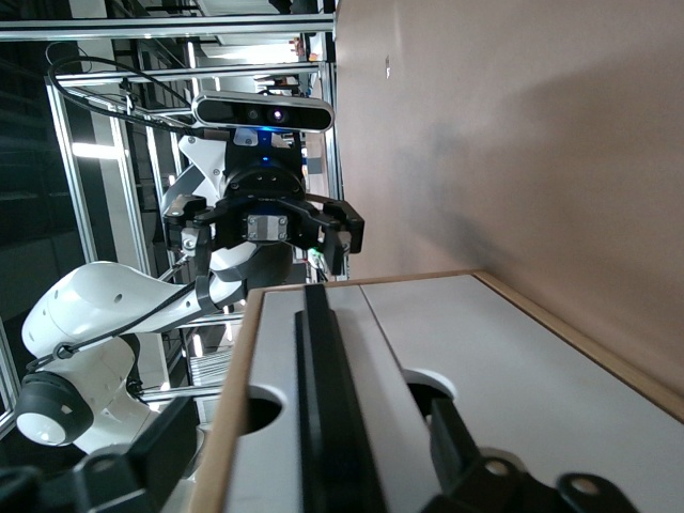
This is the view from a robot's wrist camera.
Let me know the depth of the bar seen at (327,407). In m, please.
0.151 m
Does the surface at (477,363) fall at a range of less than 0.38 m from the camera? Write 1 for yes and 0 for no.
1
